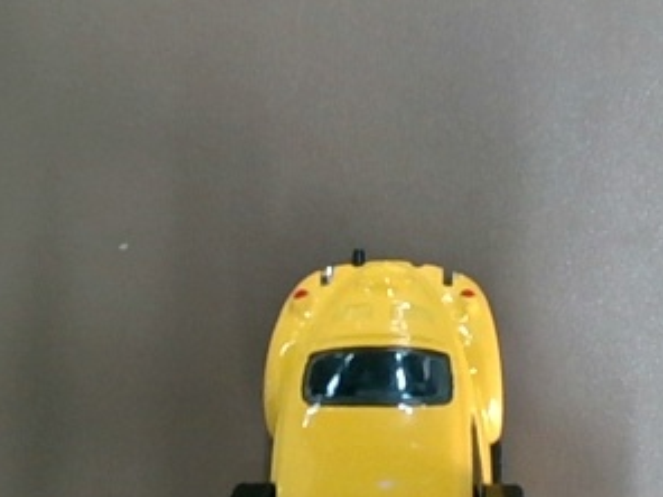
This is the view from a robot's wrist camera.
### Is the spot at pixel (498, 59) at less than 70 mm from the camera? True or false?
False.

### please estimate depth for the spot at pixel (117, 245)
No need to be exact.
184 mm.

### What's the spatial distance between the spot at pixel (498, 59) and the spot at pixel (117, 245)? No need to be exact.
87 mm.

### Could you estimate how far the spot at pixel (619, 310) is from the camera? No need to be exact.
168 mm.

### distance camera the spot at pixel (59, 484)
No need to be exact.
188 mm.

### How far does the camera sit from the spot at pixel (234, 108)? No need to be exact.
180 mm.

